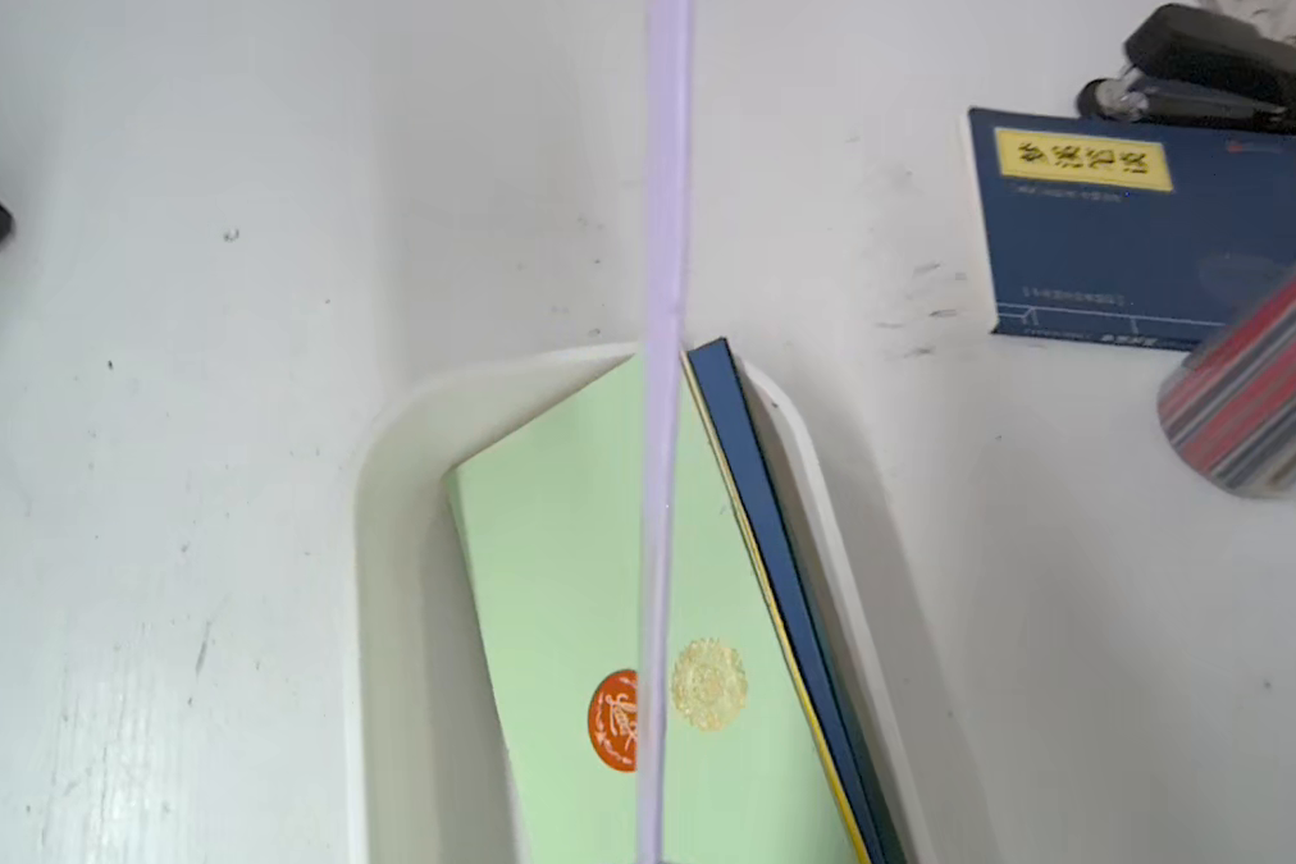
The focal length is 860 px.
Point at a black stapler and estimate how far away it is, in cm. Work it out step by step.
Location: (1210, 72)
Opposite edges: (1225, 128), (1245, 23)
Span in the image = sqrt((1245 - 1225)^2 + (128 - 23)^2) = 107 px
True span ≈ 5.8 cm
Depth = focal length * true span / span in the image = 860 * 5.8 / 107 = 46.6 cm
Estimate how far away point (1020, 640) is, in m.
0.352
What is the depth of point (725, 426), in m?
0.298
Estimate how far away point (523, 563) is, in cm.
31.8
